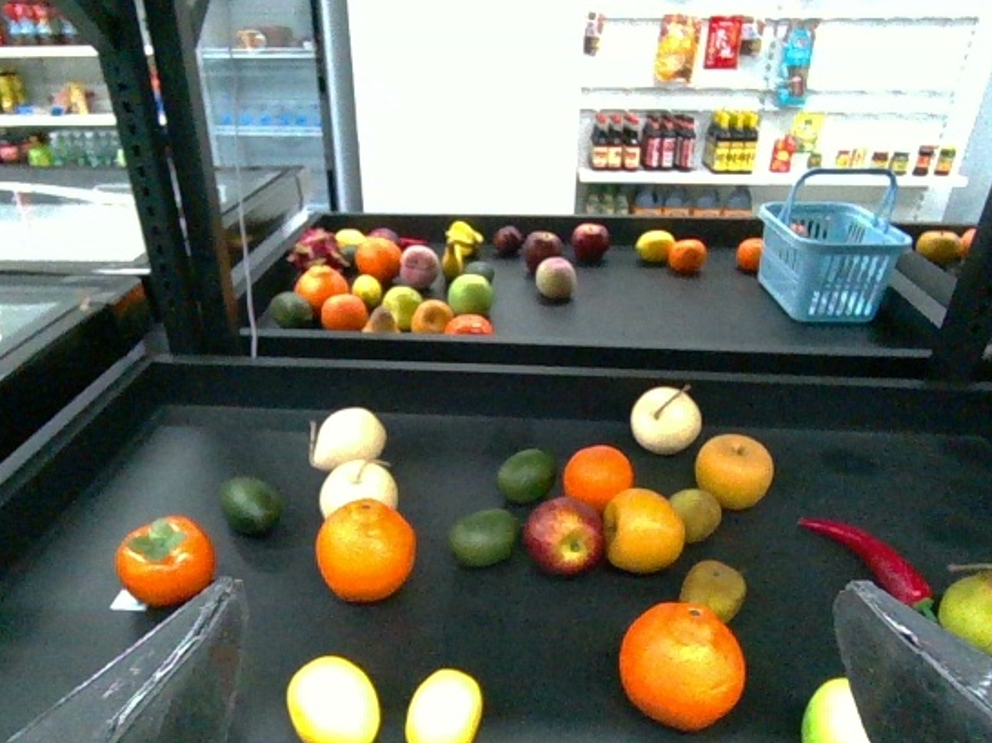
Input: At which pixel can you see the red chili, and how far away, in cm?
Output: (876, 554), 74.4 cm
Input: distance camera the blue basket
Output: 134.2 cm
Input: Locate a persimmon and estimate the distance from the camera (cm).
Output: (164, 562), 67.9 cm
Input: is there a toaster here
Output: no
